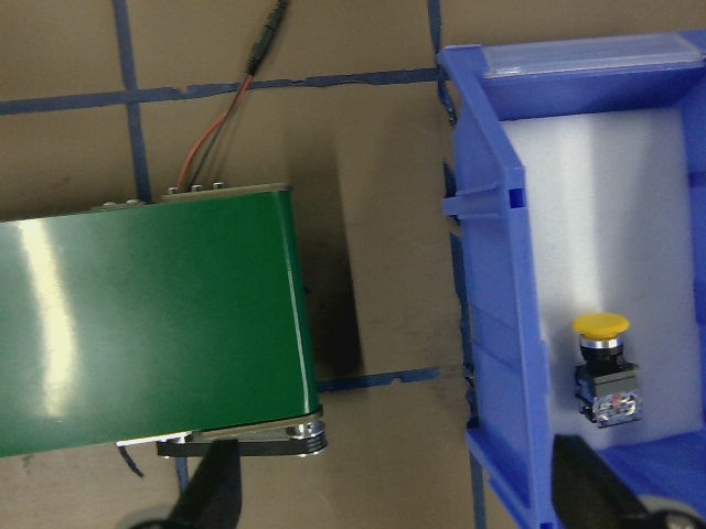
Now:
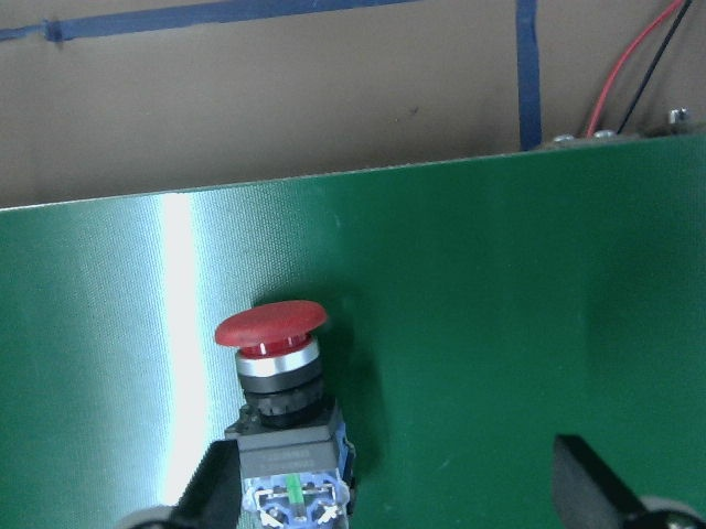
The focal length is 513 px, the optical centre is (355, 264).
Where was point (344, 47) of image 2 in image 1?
[17, 139]
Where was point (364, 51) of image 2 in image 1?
[31, 141]
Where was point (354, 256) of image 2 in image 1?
out of view
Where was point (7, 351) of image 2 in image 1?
out of view
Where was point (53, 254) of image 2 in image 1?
out of view
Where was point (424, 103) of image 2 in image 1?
[73, 174]
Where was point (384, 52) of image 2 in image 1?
[44, 142]
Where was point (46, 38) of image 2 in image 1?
out of view
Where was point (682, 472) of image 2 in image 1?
[187, 391]
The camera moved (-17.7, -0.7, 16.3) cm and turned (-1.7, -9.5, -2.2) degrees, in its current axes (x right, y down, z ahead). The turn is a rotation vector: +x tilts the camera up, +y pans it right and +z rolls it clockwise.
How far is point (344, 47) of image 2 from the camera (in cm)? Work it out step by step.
Same point in image 1: (17, 139)
Lens distortion: small
With the camera's turn undone = (17, 139) rotated by (1.7, 9.5, 2.2) degrees = (131, 124)
Shift in x = 131 - 344 = -213 px
Pixels from centre = 131 - 355 = -224 px
Depth = (focal length * move right - pixels from centre * move ahead) / shift = (513 * (-17.7) - (-224) * 16.3) / (-213) = (-9080.1 - (-3651.2)) / (-213) = -5428.9 / (-213) = 25.5 cm
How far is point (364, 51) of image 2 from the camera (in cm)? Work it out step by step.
Same point in image 1: (31, 141)
Lens distortion: small
With the camera's turn undone = (31, 141) rotated by (1.7, 9.5, 2.2) degrees = (142, 126)
Shift in x = 142 - 364 = -222 px
Pixels from centre = 142 - 355 = -213 px
Depth = (focal length * move right - pixels from centre * move ahead) / shift = (513 * (-17.7) - (-213) * 16.3) / (-222) = (-9080.1 - (-3471.9)) / (-222) = -5608.2 / (-222) = 25.3 cm
